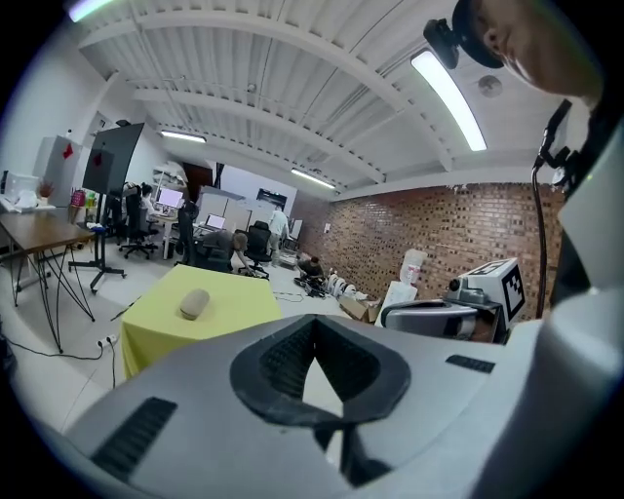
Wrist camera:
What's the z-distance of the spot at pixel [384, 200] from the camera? around 2.802 m
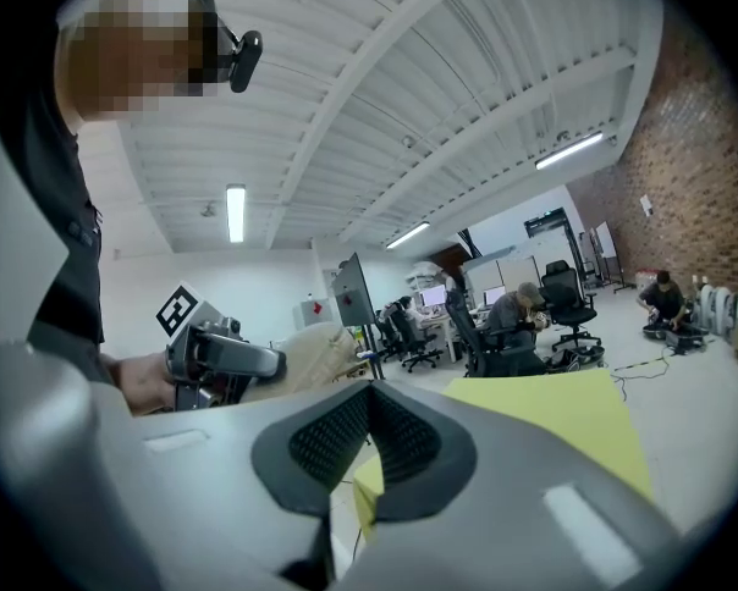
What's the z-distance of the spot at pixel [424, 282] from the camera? around 4.779 m
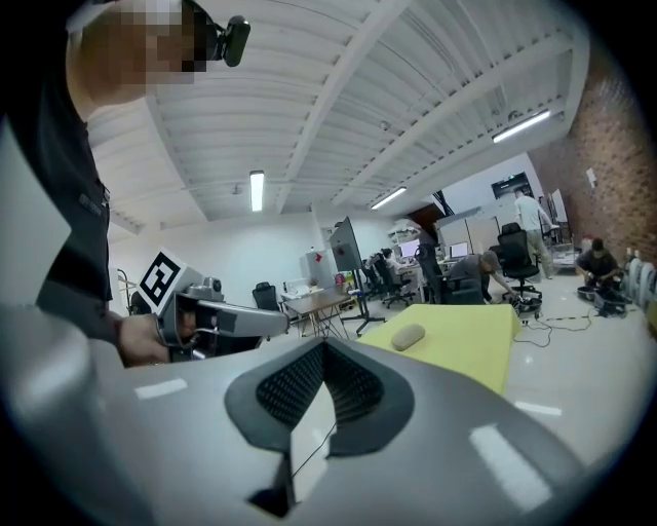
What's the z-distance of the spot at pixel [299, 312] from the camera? around 1.493 m
